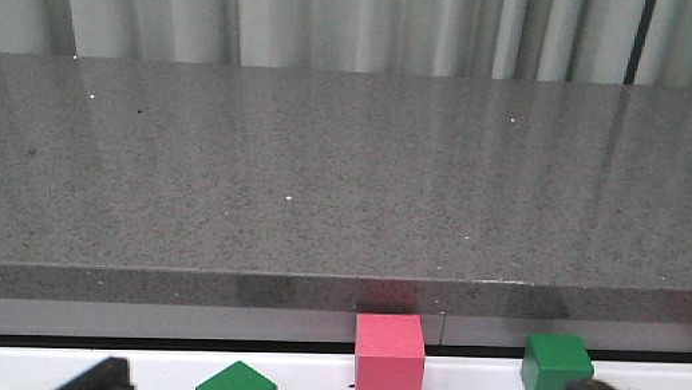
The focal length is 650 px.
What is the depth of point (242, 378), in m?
0.548
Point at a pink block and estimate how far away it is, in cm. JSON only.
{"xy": [391, 346], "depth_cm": 57.4}
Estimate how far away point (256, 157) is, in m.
0.807
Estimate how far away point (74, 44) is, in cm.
113.6
